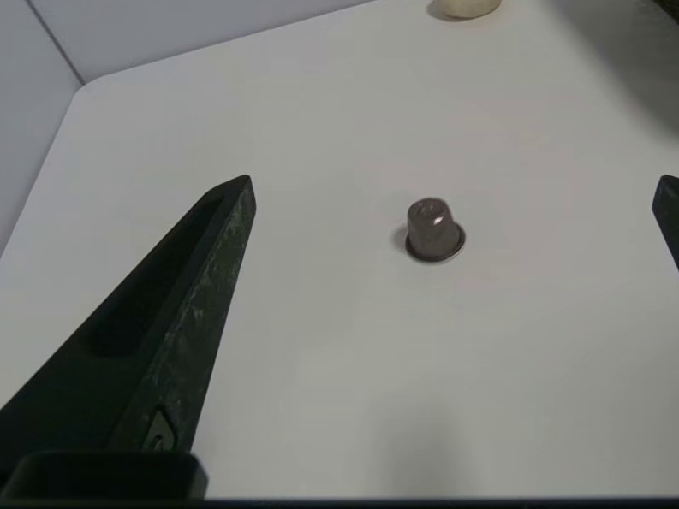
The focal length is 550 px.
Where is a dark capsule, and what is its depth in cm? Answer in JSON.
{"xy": [434, 229], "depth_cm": 30.9}
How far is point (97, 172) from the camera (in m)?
0.452
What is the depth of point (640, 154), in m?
0.347
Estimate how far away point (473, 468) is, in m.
0.236
